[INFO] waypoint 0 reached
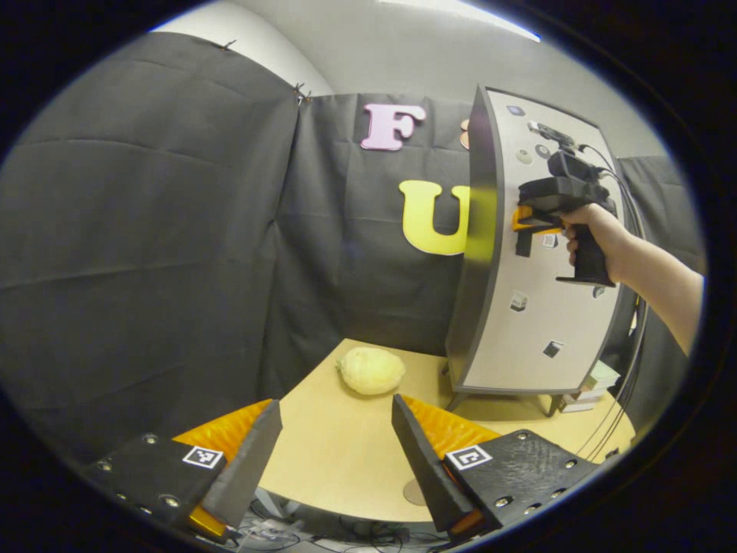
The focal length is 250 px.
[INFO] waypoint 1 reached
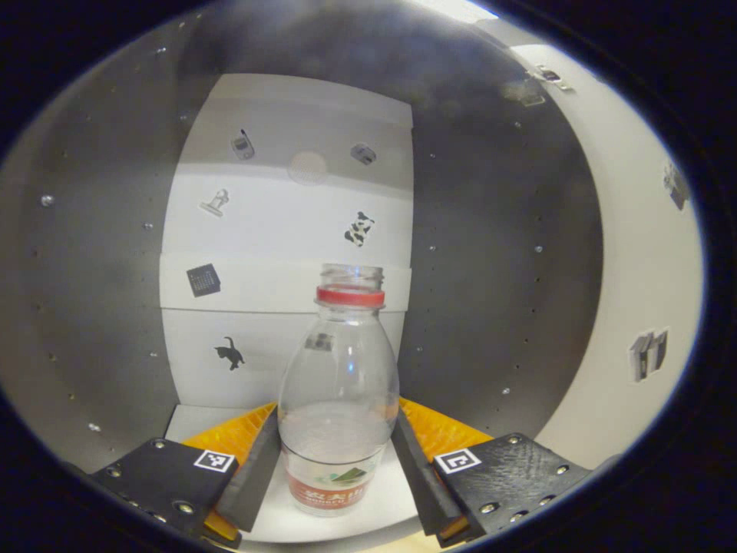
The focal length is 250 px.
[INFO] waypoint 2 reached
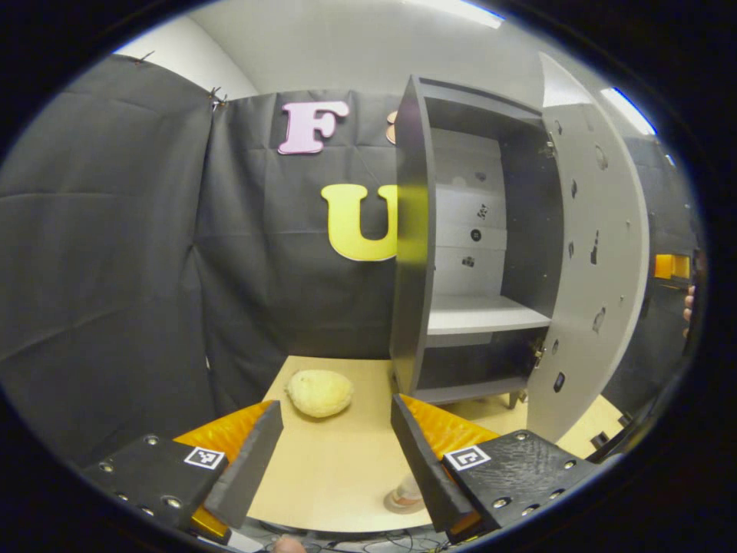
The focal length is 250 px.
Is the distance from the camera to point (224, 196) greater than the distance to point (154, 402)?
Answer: yes
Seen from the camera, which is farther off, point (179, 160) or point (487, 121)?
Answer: Looks like point (179, 160).
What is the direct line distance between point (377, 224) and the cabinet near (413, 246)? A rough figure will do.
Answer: About 362mm.
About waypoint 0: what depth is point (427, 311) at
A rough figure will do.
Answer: It's roughly 896mm from the lens.
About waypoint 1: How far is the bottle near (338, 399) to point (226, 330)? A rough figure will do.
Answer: Estimated: 232mm.
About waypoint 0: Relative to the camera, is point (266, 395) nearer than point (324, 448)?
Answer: no
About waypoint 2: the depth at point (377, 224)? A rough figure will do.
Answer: About 858mm from the camera.
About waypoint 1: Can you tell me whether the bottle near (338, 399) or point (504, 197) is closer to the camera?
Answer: That's the bottle near (338, 399).
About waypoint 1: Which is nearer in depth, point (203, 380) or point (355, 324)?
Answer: That's point (355, 324).
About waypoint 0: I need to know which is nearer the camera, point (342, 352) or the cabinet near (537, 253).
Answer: Looks like the cabinet near (537, 253).
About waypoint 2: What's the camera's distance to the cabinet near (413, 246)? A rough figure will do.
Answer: That's 528mm.
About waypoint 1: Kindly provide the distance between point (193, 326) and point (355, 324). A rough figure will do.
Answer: They're about 252mm apart.
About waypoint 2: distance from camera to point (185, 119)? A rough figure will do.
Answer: I'd say 571mm.
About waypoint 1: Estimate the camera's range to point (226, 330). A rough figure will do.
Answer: That's 260mm.
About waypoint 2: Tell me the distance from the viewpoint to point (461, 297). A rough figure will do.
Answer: I'd say 716mm.
